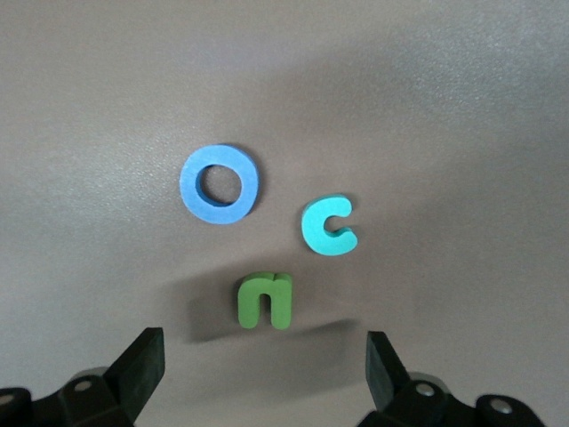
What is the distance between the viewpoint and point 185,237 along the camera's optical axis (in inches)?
6.02

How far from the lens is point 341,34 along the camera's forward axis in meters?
0.131

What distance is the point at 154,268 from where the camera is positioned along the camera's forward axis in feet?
0.516

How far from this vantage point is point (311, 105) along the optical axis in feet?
0.452

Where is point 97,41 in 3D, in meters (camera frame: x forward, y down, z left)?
(0.136, -0.070, 0.076)

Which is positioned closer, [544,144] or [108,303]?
[544,144]

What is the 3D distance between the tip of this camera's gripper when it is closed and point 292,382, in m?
0.023

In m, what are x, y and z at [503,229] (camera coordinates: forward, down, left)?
(0.145, 0.005, -0.092)

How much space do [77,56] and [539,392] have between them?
25.3 cm

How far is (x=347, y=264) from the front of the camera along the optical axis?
152 millimetres

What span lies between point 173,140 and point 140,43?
1.56 inches

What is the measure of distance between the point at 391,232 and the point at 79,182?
13.8 cm

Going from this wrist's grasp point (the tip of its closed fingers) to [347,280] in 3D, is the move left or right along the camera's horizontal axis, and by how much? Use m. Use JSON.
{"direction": "right", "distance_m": 0.037}

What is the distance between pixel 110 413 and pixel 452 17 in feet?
0.554

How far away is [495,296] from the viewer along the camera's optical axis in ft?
0.500

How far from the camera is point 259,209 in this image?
0.149m

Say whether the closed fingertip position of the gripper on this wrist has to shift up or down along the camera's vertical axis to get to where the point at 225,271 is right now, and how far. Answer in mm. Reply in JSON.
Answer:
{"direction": "up", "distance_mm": 38}

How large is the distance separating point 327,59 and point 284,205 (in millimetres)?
61

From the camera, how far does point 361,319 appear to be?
158 millimetres

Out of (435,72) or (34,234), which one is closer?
(435,72)

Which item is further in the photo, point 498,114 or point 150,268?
point 150,268

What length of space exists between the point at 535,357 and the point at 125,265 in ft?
0.637

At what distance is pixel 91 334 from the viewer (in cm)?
16.7

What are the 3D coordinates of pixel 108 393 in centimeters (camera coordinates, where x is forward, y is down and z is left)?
(10.0, 5.2, 5.3)

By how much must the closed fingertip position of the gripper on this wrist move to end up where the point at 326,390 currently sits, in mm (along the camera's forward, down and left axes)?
(3, 22, -30)
